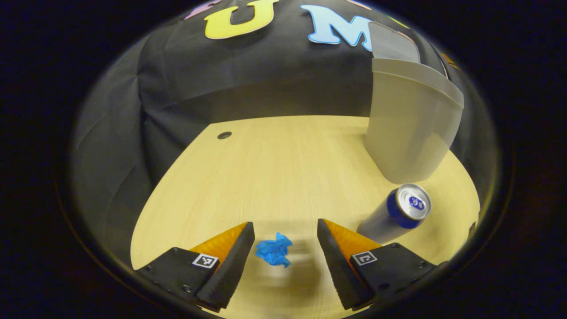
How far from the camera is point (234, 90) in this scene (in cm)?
47.7

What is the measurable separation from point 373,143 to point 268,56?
0.492m

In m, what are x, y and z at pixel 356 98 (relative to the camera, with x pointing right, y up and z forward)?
(0.312, 0.306, 0.483)

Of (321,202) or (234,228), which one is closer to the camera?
(234,228)

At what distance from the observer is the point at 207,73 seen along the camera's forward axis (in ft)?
1.344

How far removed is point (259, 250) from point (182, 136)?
0.752 m

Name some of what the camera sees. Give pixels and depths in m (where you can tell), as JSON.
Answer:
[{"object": "pop can", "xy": [398, 214]}, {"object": "grey garbage bin", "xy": [409, 123]}, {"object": "wooden counter", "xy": [275, 168], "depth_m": 0.295}]

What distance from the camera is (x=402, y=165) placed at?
0.192m

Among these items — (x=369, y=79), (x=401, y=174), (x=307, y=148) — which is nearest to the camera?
(x=401, y=174)

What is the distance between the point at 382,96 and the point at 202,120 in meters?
0.699

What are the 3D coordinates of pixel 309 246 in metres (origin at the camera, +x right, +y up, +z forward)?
(0.036, -0.132, 0.157)

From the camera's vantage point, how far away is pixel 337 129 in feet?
1.428

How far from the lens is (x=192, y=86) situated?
17.24 inches

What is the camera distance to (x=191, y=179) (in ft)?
0.910

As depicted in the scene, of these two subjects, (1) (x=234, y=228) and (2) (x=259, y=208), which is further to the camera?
(2) (x=259, y=208)

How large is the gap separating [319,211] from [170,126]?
82.2 centimetres

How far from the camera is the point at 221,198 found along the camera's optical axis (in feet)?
0.764

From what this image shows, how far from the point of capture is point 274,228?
18.4cm
